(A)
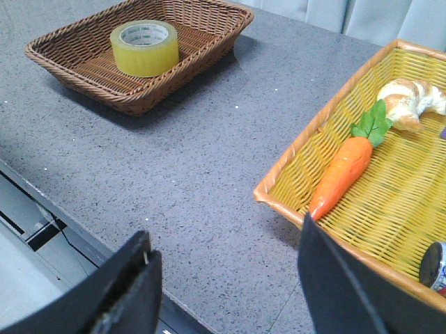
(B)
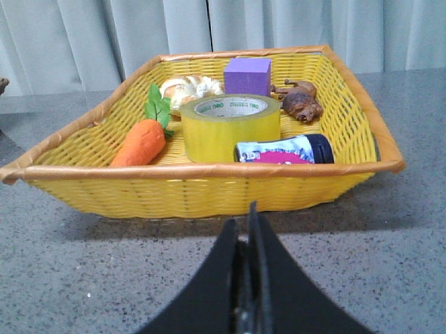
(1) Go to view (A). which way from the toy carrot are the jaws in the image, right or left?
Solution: Left
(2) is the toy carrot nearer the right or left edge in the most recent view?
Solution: Left
